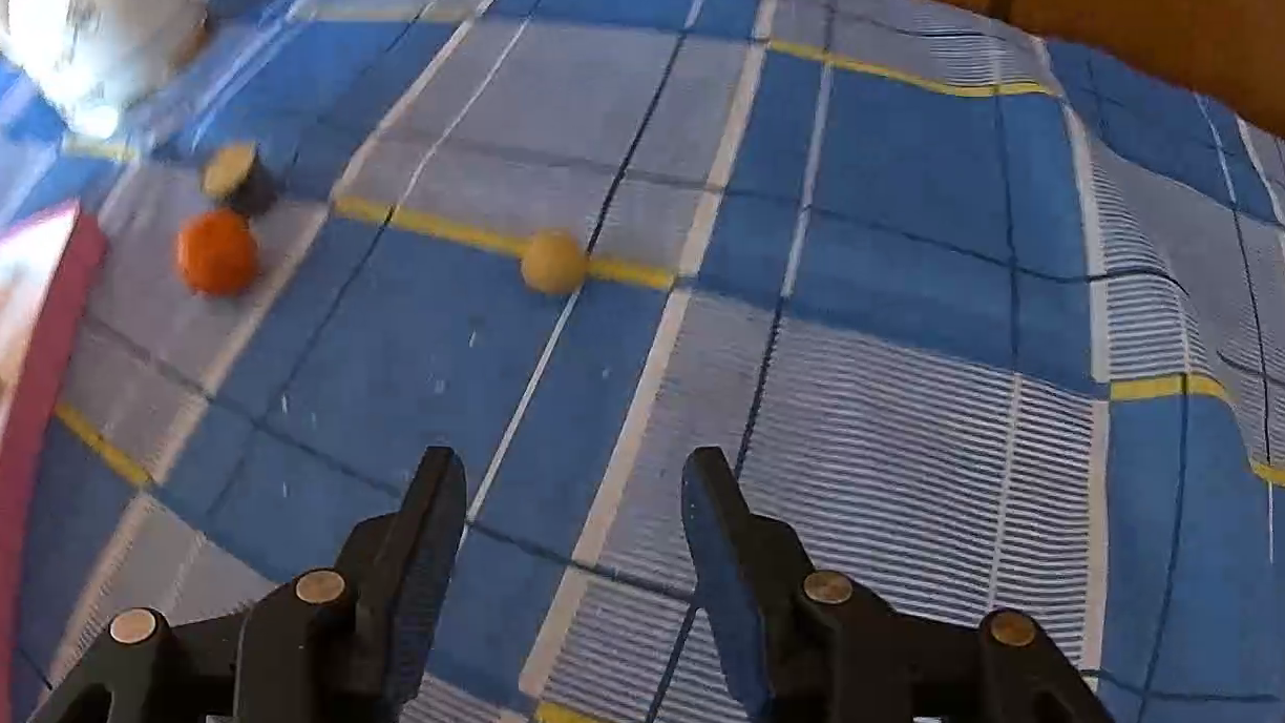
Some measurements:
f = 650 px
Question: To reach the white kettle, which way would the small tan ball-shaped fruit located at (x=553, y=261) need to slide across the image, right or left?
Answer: left

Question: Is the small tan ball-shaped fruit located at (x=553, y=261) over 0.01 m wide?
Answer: Yes

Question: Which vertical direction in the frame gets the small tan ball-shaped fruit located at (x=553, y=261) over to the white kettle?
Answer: up

